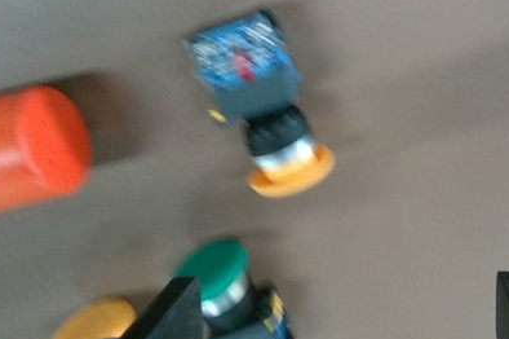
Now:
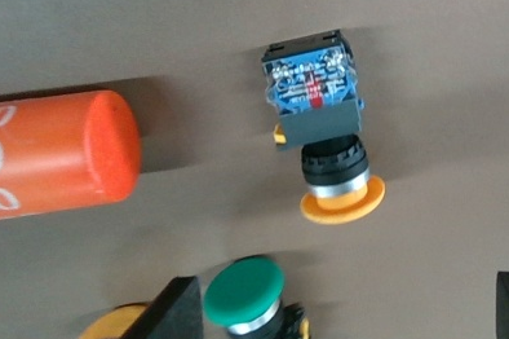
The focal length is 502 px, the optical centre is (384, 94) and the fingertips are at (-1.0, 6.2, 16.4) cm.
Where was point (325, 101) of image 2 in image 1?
[259, 76]
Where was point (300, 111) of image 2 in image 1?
[235, 88]
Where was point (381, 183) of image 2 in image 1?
[330, 152]
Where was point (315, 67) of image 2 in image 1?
[242, 42]
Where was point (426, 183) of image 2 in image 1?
[377, 148]
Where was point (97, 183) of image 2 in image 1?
[40, 177]
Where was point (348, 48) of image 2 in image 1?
[274, 20]
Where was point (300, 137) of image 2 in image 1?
[238, 113]
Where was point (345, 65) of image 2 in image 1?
[273, 38]
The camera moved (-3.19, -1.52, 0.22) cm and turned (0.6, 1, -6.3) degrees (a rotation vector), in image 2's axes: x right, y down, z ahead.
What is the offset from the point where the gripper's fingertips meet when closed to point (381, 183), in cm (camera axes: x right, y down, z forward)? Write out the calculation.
Match in image 1: (330, 152)
Lens distortion: small
Corrected for the turn = (330, 152) rotated by (-0.6, -1, 6.3) degrees = (315, 151)
Disparity in x = 315 − 381 = -66 px
Pixels from centre = 315 − 384 = -69 px
Depth = (focal length × move right − pixels from centre × move ahead) / disparity = (502 × (-3.19) − (-69) × 0.22) / (-66) = (-1601.38 − (-15.18)) / (-66) = -1586.2 / (-66) = 24.0 cm
Right of the camera = (x − centre x) × depth / focal length = (381 − 384) × 24.0 / 502 = -0.1 cm
Down from the camera = (y − centre y) × depth / focal length = (183 − 94) × 24.0 / 502 = 4.3 cm
Offset = (right, down, depth) − fingertips = (-0.1, 4.3, 24.0) − (-1.0, 6.2, 16.4) = (0.9, -1.9, 7.6) cm
Between the fingers? no
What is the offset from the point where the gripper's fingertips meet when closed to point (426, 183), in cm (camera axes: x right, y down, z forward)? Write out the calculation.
Match in image 1: (377, 148)
Lens distortion: small
Corrected for the turn = (377, 148) rotated by (-0.6, -1, 6.3) degrees = (362, 152)
Disparity in x = 362 − 426 = -64 px
Pixels from centre = 362 − 384 = -22 px
Depth = (focal length × move right − pixels from centre × move ahead) / disparity = (502 × (-3.19) − (-22) × 0.22) / (-64) = (-1601.38 − (-4.84)) / (-64) = -1596.54 / (-64) = 24.9 cm
Right of the camera = (x − centre x) × depth / focal length = (426 − 384) × 24.9 / 502 = 2.1 cm
Down from the camera = (y − centre y) × depth / focal length = (183 − 94) × 24.9 / 502 = 4.4 cm
Offset = (right, down, depth) − fingertips = (2.1, 4.4, 24.9) − (-1.0, 6.2, 16.4) = (3.1, -1.8, 8.5) cm
Between the fingers? no
